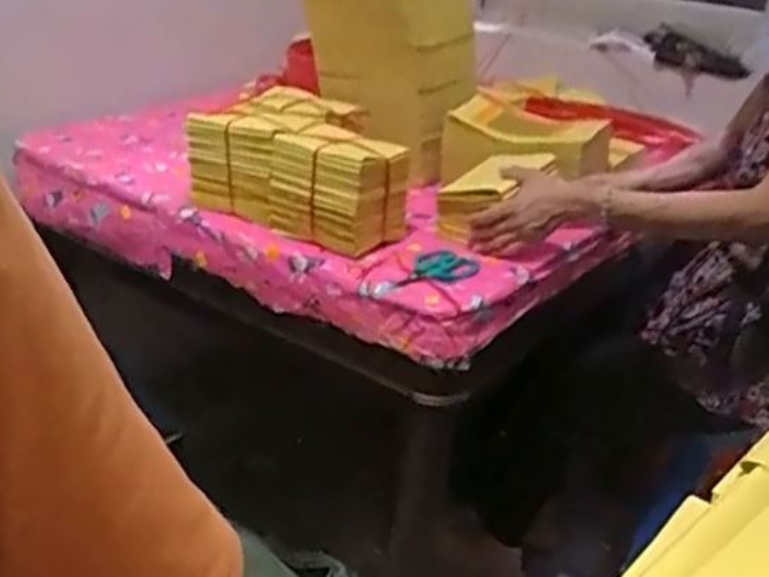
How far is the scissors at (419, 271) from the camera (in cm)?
116.4
